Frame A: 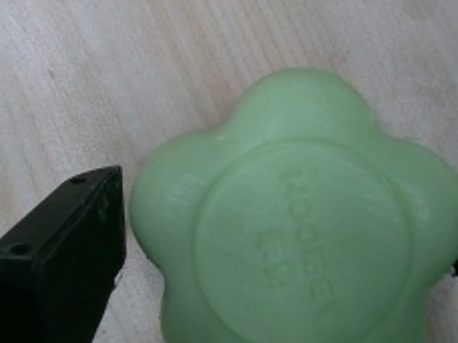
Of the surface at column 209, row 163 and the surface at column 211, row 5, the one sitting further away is the surface at column 211, row 5.
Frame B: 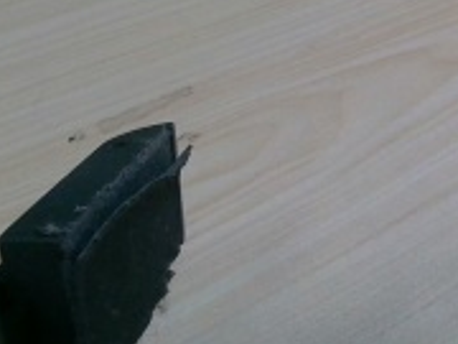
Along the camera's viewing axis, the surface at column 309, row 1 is 26.6 centimeters out.
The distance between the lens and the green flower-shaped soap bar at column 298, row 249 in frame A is 7.5 centimeters.
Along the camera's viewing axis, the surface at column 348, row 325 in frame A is 7.6 centimeters out.
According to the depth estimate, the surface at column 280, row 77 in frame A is 8.0 centimeters from the camera.
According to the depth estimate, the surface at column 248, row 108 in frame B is 22.5 centimeters from the camera.
